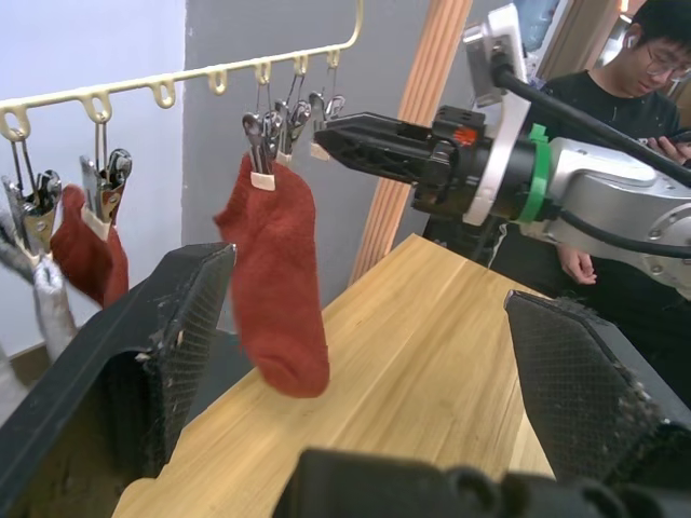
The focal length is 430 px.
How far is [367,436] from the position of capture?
363 millimetres

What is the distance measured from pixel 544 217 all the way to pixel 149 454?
0.238 m

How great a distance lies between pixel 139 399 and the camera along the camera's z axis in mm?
63

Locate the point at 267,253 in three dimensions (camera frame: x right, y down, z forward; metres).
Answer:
(-0.051, -0.003, 0.289)

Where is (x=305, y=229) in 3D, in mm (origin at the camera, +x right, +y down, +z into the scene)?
(-24, -18, 271)

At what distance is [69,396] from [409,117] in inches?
20.19

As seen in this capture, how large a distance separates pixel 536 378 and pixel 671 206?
18.6 centimetres

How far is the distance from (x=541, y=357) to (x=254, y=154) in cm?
20.5

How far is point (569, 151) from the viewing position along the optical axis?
0.237 meters

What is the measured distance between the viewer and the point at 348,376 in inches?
16.60

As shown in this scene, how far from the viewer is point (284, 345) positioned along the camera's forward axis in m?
0.335

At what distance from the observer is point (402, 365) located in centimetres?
43.7

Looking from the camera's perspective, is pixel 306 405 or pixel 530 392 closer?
pixel 530 392

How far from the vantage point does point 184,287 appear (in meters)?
0.073

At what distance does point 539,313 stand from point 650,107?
1075mm

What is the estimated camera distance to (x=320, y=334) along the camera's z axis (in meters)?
0.334

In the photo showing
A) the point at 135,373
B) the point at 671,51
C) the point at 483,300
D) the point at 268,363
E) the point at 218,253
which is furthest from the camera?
the point at 671,51

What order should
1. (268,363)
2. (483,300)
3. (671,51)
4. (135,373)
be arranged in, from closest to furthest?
(135,373), (268,363), (483,300), (671,51)

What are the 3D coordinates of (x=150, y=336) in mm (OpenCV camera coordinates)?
(-28, 12, 63)

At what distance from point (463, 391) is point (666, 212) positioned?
0.817 ft

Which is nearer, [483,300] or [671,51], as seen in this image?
[483,300]

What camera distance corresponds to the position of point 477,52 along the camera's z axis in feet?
0.701

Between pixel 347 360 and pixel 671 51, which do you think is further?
pixel 671 51
